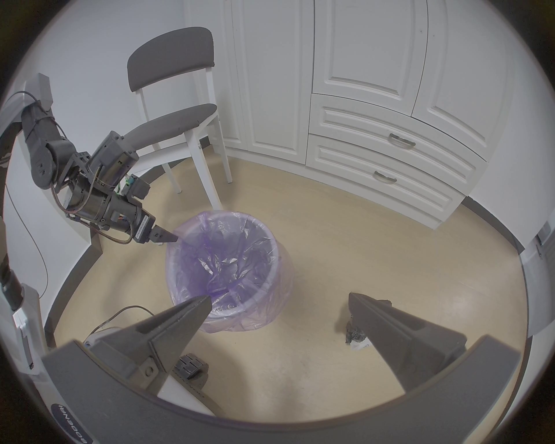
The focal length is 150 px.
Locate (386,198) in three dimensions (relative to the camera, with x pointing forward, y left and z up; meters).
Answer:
(0.645, -0.544, 0.118)

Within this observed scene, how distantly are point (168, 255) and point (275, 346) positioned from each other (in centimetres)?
36.9

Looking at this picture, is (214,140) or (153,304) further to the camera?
(214,140)

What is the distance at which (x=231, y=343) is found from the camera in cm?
35.2

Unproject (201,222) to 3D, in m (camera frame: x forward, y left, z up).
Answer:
(0.329, 0.178, 0.001)

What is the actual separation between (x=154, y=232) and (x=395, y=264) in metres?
0.75

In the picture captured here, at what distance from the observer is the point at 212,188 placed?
0.42 meters

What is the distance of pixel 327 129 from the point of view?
57.2cm

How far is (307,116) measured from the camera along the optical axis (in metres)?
0.57

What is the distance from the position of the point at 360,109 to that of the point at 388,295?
68.7 centimetres

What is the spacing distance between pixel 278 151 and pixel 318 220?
0.46m

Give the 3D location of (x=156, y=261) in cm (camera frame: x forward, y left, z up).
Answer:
(51.5, 51.0, -16.5)

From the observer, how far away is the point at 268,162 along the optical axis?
906mm

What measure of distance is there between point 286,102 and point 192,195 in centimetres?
68.7

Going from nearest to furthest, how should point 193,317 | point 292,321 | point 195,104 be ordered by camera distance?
1. point 193,317
2. point 292,321
3. point 195,104

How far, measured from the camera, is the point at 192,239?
1.031 ft

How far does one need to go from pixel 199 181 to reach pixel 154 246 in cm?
47.5

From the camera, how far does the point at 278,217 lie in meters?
0.66

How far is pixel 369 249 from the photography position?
0.54 metres

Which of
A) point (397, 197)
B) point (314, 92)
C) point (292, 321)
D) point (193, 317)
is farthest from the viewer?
point (397, 197)

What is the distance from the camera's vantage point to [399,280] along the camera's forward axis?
0.44 metres

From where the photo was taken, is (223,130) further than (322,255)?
Yes

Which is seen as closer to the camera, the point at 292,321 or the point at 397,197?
the point at 292,321
